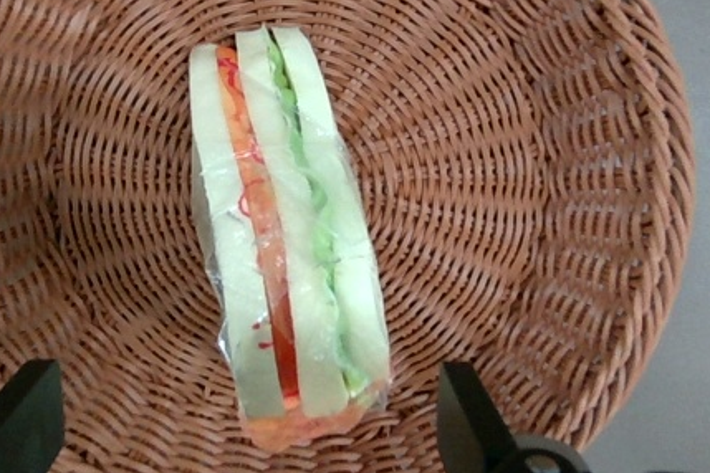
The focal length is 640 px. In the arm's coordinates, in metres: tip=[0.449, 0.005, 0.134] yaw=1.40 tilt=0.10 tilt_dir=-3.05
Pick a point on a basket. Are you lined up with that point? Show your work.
Basket: pixel (546, 176)
Where the gripper would land: (260, 349)
Gap right in the picture ≈ 0.115 m
Gap up in the picture ≈ 0.040 m
Picture right, in the arm's axes = (cos(yaw), sin(yaw)) = (cos(1.40), sin(1.40)) = (0.170, 0.985)
Picture up, in the arm's axes = (-sin(yaw), cos(yaw)) = (-0.985, 0.170)
Move = gap right × picture right + gap up × picture up = 0.115 × (0.170, 0.985) + 0.040 × (-0.985, 0.170) = (-0.020, 0.120) m
Target = tip + move = (0.449, 0.005) + (-0.020, 0.120) = (0.429, 0.125) m
Length of the move = √((-0.020)² + 0.120²) = 0.122 m
Lined up (within 0.02 m)? 0.122 ≥ 0.02, so no
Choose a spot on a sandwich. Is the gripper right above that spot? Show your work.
Sandwich: pixel (285, 242)
Where the gripper would land: (260, 349)
Gap right in the picture ≈ 0.006 m
Gap up in the picture ≈ 0.027 m
Picture right, in the arm's axes = (cos(yaw), sin(yaw)) = (cos(1.40), sin(1.40)) = (0.170, 0.985)
Picture up, in the arm's axes = (-sin(yaw), cos(yaw)) = (-0.985, 0.170)
Move = gap right × picture right + gap up × picture up = 0.006 × (0.170, 0.985) + 0.027 × (-0.985, 0.170) = (-0.026, 0.011) m
Target = tip + move = (0.449, 0.005) + (-0.026, 0.011) = (0.423, 0.016) m
Length of the move = √((-0.026)² + 0.011²) = 0.028 m
Lined up (within 0.02 m)? 0.028 ≥ 0.02, so no
